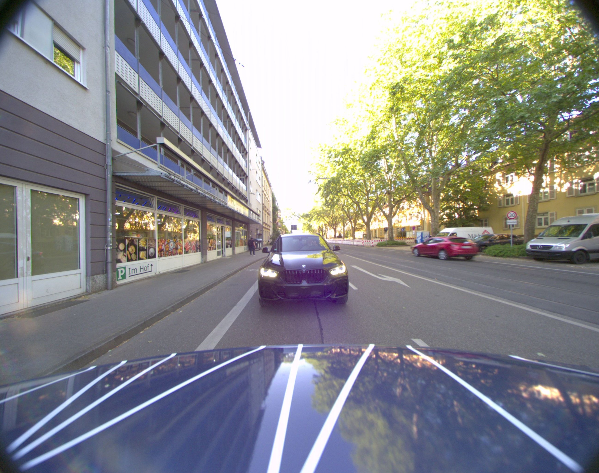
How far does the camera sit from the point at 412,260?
13518mm

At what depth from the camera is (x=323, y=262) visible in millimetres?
4737

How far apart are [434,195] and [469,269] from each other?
17517mm

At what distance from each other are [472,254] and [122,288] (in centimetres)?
1521

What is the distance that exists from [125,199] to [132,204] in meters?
0.27

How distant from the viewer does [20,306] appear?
13.0 ft

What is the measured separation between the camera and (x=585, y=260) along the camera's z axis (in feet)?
35.2

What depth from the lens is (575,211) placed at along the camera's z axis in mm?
20618

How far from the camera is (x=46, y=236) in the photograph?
4.47m

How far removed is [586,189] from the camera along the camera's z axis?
1999 centimetres

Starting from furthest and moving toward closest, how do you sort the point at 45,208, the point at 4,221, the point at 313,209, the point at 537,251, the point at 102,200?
the point at 313,209, the point at 537,251, the point at 102,200, the point at 45,208, the point at 4,221

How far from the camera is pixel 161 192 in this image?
7335 mm

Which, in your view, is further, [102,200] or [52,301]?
[102,200]

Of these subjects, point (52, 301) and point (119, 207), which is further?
point (119, 207)

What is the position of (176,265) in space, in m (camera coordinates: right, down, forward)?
(-5.43, 1.27, 9.38)

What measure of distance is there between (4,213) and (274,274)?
4.94m

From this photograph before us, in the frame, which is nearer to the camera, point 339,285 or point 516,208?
point 339,285

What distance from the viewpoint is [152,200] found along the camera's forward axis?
25.9 ft

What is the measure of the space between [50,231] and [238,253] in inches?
616

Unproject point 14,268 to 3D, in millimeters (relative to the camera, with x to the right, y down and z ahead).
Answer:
(-5249, 593, 3917)

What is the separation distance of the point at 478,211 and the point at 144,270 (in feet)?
133

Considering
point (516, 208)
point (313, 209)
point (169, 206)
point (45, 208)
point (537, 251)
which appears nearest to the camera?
point (45, 208)

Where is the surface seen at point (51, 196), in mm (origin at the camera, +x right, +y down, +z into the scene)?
(-5259, -848, 4522)
